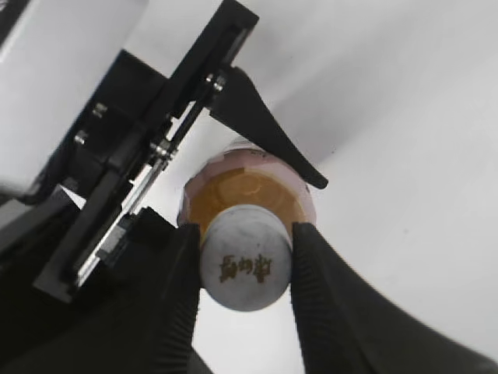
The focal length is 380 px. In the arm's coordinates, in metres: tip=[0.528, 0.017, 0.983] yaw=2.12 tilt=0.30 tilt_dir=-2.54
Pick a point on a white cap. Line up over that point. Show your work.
White cap: pixel (245, 265)
Spot straight below the gripper: (247, 253)
Gap right in the picture ≈ -0.001 m
Gap up in the picture ≈ -0.001 m
Picture right, in the arm's axes = (cos(yaw), sin(yaw)) = (cos(2.12), sin(2.12)) = (-0.522, 0.853)
Picture up, in the arm's axes = (-sin(yaw), cos(yaw)) = (-0.853, -0.522)
Move = gap right * picture right + gap up * picture up = -0.001 * (-0.522, 0.853) + (-0.001) * (-0.853, -0.522) = (0.001, 0.000) m
Goal = tip + move = (0.528, 0.017) + (0.001, 0.000) = (0.529, 0.017) m
Length of the move = sqrt(0.001^2 + 0.000^2) = 0.001 m
Already lined up (within 0.02 m)? 0.001 < 0.02, so yes
